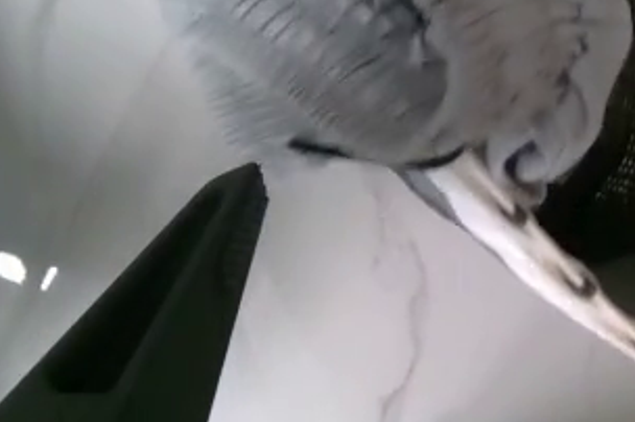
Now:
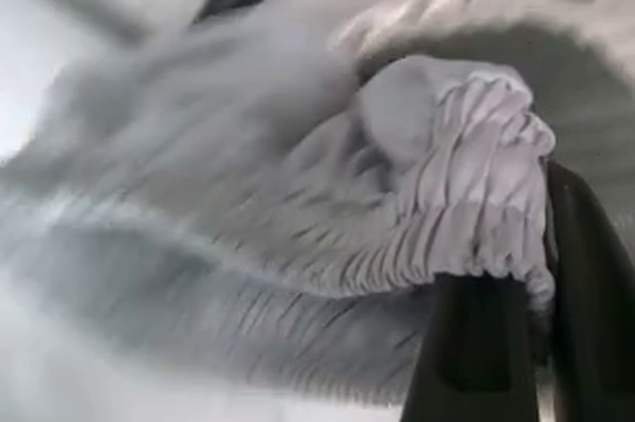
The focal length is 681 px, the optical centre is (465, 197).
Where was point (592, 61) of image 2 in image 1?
out of view
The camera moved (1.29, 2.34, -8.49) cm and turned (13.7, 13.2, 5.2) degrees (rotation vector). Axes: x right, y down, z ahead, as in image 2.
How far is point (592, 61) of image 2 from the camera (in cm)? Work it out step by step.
Same point in image 1: out of view, so can't triangulate
Estimated depth ~ 64.9 cm
